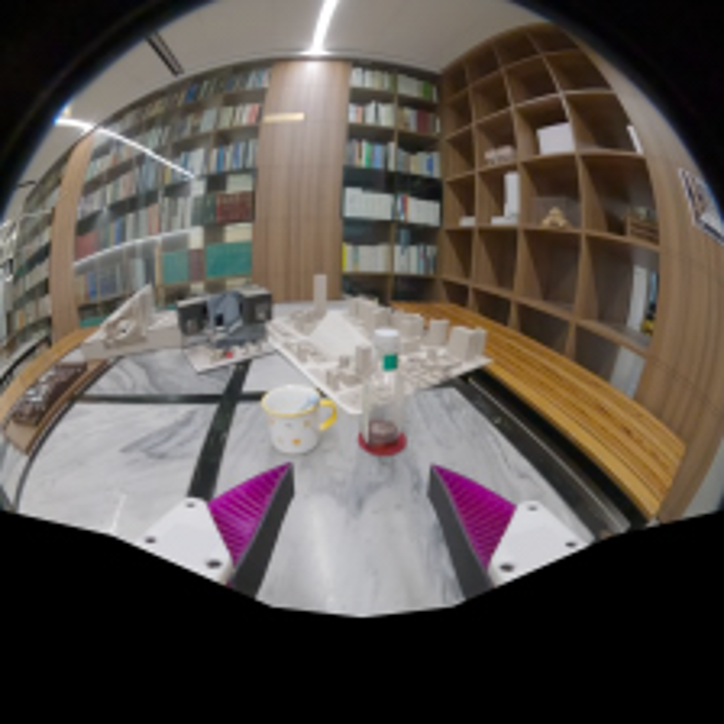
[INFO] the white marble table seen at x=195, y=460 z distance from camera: 42 cm
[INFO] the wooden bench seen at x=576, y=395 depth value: 83 cm
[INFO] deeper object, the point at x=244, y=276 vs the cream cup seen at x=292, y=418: The point at x=244, y=276
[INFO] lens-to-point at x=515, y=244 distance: 196 cm
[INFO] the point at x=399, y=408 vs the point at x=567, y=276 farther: The point at x=567, y=276
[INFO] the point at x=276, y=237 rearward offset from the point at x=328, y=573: 189 cm
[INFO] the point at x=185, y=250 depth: 198 cm
